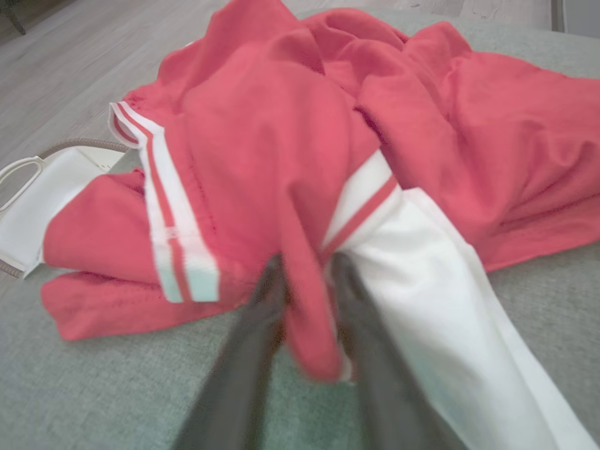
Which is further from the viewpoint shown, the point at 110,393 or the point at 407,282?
the point at 110,393

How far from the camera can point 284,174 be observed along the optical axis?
9.1 cm

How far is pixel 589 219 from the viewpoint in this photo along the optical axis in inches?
4.58

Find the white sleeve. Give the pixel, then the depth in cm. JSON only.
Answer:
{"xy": [440, 300], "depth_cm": 8.5}

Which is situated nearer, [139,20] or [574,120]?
[574,120]

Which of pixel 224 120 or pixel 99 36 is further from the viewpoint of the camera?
pixel 99 36

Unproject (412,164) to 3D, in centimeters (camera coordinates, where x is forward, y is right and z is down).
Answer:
(11.3, 4.2, -2.2)

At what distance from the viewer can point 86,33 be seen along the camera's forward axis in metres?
1.08

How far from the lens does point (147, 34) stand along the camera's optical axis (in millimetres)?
1042

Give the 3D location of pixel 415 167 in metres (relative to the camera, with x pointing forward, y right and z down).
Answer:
(0.113, 0.043, -0.021)

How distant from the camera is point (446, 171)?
11.5 cm

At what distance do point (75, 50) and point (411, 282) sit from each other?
1.36m

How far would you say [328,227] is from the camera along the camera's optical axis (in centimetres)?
9.4

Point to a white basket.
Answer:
[15, 206]

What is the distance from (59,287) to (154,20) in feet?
4.22

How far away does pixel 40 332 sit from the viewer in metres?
0.14

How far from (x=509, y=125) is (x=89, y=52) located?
1.28 meters

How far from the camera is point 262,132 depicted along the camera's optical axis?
0.10 meters
